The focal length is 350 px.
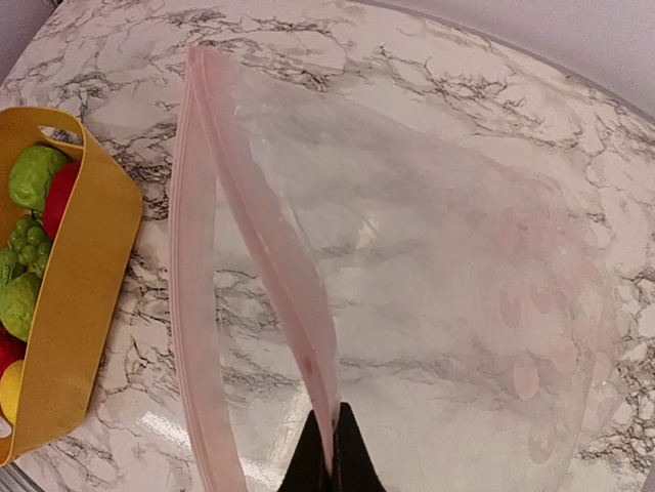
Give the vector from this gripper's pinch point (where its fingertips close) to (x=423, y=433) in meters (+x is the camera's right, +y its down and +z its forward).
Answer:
(0.086, 0.108, 0.166)

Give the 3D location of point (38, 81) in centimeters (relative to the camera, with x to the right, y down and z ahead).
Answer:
(-45.0, -25.8, 39.8)

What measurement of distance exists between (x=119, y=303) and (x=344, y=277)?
219 mm

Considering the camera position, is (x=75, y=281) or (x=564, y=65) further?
(x=564, y=65)

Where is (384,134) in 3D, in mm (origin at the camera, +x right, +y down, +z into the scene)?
(62, -103, 322)

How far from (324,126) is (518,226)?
0.678 feet

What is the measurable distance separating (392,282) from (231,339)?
5.71 inches

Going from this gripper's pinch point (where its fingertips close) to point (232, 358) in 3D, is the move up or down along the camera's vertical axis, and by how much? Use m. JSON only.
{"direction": "down", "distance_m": 0.046}

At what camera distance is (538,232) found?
11.40 inches

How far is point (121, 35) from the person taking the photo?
0.40 metres

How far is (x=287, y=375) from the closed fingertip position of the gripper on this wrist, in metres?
0.20

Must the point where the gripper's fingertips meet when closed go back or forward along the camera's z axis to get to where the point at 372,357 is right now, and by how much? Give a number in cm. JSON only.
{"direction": "forward", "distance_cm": 18.4}

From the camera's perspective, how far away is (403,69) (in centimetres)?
33.9

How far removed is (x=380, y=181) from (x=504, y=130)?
0.482ft

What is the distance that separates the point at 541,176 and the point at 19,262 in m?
0.55

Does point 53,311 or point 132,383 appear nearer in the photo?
point 53,311

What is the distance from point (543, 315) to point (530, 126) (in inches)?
7.63

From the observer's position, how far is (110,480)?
262mm

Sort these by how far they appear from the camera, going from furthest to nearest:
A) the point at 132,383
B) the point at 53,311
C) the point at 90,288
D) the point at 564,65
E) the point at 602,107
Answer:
the point at 564,65
the point at 602,107
the point at 132,383
the point at 90,288
the point at 53,311

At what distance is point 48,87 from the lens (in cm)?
38.9

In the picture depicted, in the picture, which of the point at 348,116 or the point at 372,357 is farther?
the point at 348,116

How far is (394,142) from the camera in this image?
319mm

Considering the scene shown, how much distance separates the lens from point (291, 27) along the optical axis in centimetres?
36.5

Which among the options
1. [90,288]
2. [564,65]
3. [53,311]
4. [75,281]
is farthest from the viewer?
[564,65]

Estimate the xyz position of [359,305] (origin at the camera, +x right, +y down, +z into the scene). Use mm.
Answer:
(33, 52, 288)

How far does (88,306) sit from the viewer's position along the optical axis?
0.25 metres

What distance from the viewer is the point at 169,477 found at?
262 mm
